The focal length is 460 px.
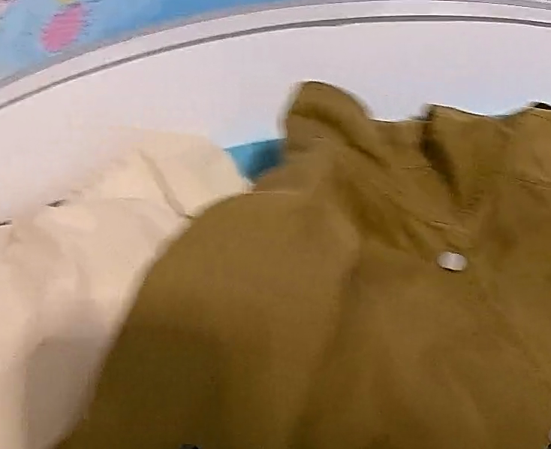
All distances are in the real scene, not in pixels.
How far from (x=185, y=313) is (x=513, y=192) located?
239 mm

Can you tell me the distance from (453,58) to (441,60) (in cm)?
1.1

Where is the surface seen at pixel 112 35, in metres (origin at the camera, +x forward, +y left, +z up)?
(0.303, 0.122, 0.139)

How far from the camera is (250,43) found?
32.8 cm

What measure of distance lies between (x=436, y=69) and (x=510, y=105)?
0.089 meters

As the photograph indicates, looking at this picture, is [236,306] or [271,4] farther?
[271,4]

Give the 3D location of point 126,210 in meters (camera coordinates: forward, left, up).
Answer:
(0.265, 0.088, 0.011)

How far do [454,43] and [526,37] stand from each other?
0.074 meters

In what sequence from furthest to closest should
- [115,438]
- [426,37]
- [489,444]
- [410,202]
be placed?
[426,37], [410,202], [489,444], [115,438]

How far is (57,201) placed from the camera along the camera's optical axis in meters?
0.362

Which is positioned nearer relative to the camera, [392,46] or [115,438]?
[115,438]

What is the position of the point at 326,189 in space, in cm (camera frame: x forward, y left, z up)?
(25.1, -2.7, 1.9)

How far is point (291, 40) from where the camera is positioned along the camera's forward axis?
1.086 feet

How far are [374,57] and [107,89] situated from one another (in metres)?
0.204

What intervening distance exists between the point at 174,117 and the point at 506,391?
0.295 m

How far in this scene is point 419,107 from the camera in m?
0.378

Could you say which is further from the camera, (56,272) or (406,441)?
(56,272)

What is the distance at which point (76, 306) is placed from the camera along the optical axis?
7.95 inches

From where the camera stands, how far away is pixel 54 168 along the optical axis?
34.7 cm

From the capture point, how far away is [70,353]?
0.596 ft

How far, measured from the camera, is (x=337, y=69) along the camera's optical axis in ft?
1.149

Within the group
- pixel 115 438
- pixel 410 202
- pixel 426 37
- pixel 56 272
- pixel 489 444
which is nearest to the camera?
pixel 115 438

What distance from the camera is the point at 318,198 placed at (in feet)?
0.775
